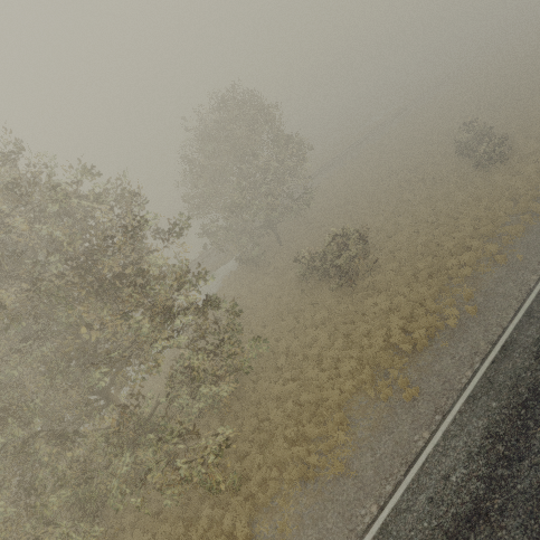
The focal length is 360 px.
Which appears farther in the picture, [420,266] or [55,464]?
[420,266]

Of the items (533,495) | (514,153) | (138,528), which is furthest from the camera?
(514,153)

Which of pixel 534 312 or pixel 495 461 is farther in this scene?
pixel 534 312

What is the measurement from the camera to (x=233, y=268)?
34.8m

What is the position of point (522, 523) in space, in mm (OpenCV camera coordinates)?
(6191, 6222, 9641)

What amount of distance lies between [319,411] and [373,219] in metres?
17.1

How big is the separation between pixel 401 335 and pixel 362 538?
7806 millimetres

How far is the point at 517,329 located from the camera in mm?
14434

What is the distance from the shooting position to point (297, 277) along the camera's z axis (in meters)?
25.5

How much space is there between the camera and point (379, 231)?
2626cm

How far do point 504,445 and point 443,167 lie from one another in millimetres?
25366

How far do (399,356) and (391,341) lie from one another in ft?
2.18

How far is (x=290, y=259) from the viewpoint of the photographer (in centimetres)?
2895

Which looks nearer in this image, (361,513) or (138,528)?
(361,513)

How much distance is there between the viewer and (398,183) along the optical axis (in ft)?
103

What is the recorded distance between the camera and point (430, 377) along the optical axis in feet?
47.8

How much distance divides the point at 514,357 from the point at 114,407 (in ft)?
48.9

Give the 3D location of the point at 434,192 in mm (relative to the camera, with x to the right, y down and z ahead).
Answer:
(12179, -5849, 27339)

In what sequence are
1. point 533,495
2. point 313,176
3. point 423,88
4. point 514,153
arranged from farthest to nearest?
point 423,88 → point 313,176 → point 514,153 → point 533,495

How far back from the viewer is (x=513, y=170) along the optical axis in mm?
24197

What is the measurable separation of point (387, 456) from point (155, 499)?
32.5 ft
